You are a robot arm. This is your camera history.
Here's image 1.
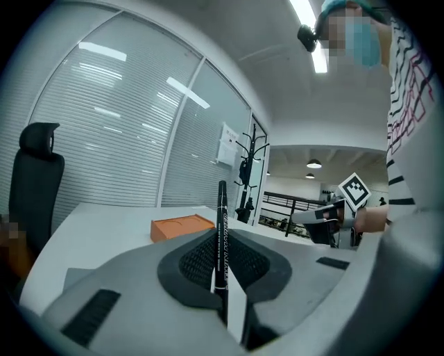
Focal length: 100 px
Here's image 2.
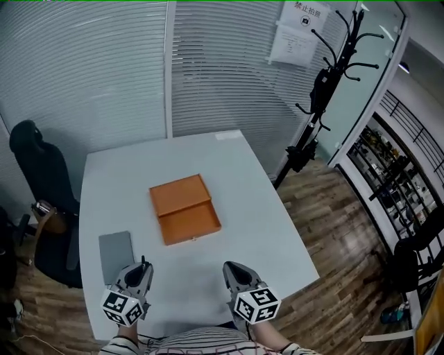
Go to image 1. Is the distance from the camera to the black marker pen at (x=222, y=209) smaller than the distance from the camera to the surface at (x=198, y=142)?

yes

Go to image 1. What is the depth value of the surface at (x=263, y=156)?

93.0 inches

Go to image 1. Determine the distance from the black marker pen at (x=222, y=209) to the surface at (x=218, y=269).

2.4 inches

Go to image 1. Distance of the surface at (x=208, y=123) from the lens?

39.9 inches

